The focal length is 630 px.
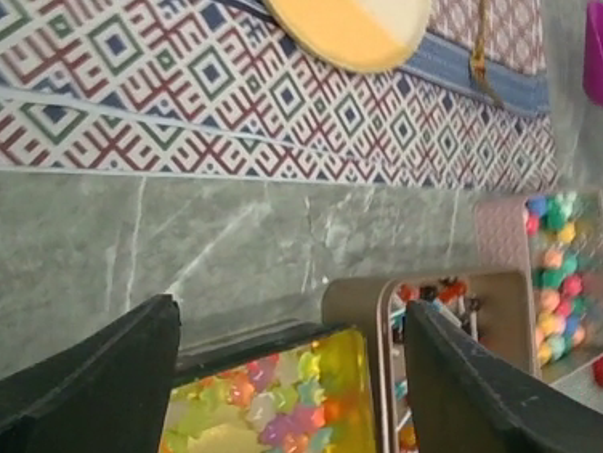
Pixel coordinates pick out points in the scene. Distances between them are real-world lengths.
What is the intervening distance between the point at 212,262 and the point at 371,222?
0.480ft

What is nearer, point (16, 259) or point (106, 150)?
point (16, 259)

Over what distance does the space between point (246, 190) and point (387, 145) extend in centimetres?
14.5

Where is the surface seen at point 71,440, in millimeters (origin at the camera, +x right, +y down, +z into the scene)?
(-32, 30, 88)

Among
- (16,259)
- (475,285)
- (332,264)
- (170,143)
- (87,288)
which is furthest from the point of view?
(475,285)

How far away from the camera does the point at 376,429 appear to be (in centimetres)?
39.6

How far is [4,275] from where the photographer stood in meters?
0.299

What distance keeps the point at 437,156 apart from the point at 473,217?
0.074 m

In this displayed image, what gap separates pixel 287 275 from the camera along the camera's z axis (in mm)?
418

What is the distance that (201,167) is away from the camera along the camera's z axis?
376mm

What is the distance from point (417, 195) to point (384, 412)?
0.193 m

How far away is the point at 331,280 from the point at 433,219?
0.434 ft

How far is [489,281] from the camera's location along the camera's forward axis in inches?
21.29

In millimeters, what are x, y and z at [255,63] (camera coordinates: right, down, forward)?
(-29, -104, 405)

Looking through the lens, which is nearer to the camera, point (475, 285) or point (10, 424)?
point (10, 424)

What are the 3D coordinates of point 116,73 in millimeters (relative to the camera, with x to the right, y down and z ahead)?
(-100, -83, 342)

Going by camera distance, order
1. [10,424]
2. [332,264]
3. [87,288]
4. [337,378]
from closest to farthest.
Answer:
[10,424] < [87,288] < [337,378] < [332,264]

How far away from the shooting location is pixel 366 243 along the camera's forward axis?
0.471m

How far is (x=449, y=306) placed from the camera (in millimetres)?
527

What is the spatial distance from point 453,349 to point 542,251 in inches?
23.00

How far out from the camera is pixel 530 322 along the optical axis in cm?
51.7

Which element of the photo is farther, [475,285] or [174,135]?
[475,285]

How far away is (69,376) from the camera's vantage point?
9.4 cm
